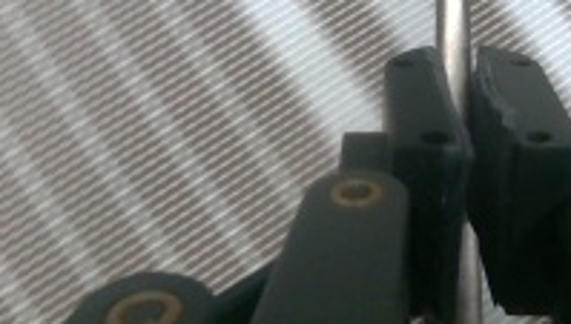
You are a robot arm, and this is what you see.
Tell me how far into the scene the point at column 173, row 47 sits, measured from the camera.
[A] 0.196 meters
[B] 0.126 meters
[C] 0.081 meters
B
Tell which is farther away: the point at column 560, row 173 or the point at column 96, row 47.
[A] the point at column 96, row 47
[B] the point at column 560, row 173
A
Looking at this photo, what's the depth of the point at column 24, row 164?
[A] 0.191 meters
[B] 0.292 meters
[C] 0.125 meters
C
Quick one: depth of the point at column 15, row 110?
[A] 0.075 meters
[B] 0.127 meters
B
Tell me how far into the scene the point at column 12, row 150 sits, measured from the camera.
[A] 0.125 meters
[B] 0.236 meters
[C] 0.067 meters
A
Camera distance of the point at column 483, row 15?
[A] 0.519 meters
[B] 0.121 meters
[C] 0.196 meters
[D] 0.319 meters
B
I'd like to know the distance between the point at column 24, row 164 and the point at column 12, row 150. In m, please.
0.003 meters
